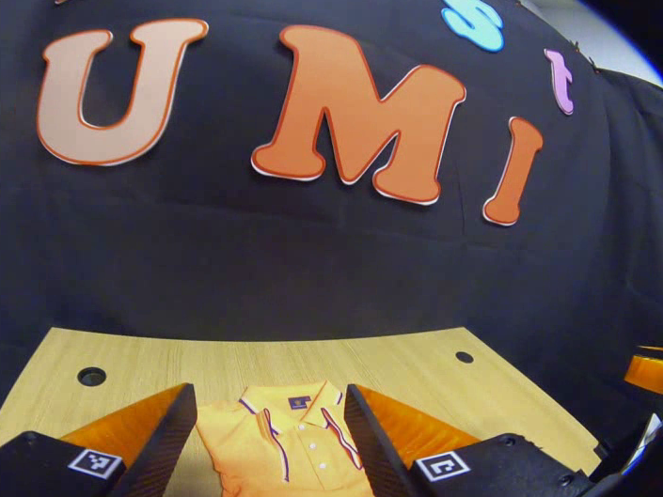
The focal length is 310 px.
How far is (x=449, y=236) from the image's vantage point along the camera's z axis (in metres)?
0.67

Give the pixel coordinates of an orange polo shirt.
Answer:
(295, 493)

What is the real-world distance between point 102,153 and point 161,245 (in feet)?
0.68

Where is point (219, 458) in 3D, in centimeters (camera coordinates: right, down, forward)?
(-13.9, 33.8, 30.2)

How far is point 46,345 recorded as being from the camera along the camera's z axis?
0.37 metres

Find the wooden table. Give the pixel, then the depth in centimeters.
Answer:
(233, 365), 53.3 centimeters

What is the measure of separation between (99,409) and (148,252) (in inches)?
12.68

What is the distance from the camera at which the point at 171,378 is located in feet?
1.45

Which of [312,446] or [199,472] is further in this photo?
[312,446]

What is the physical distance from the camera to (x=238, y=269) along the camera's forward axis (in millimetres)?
519

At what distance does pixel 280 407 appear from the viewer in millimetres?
447

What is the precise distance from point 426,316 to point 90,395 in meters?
0.79

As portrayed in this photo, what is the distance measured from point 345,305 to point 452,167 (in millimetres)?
415

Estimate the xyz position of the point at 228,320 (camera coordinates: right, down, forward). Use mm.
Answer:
(-203, 167, 564)

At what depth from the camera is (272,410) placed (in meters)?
0.43

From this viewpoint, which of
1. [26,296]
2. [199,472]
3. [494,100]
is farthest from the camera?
[494,100]

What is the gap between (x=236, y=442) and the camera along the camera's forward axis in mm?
342

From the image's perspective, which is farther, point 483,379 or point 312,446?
point 483,379

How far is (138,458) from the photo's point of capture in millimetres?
58
